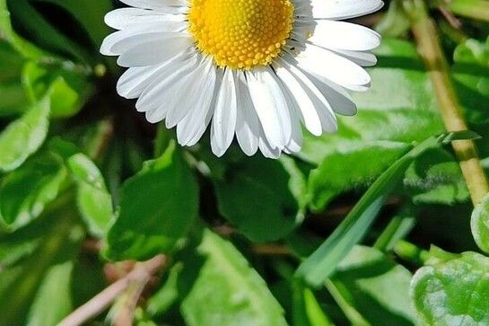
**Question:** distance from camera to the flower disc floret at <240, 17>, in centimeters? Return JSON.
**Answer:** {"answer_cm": 10.1}

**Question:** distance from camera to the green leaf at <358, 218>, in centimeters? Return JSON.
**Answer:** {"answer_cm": 10.7}

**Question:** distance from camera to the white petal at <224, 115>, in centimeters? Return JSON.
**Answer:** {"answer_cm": 10.2}

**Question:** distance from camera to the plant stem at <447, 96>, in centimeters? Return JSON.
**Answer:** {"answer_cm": 11.0}

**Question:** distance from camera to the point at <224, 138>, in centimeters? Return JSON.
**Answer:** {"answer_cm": 10.1}

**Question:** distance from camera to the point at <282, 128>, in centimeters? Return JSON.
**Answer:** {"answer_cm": 10.0}

